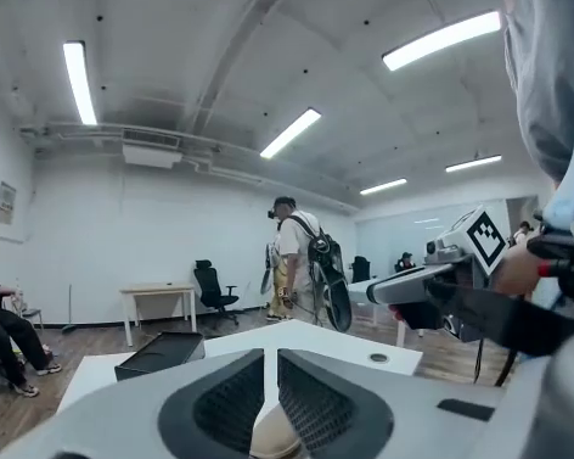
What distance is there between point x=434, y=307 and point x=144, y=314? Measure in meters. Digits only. 3.55
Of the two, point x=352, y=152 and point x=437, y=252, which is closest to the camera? point x=437, y=252
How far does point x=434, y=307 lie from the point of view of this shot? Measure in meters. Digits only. 0.18
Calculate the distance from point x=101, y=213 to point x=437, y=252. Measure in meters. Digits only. 3.72
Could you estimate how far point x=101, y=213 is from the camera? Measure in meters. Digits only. 2.16
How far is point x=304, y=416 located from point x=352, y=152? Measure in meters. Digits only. 4.82
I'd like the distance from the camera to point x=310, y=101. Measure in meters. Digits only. 2.77
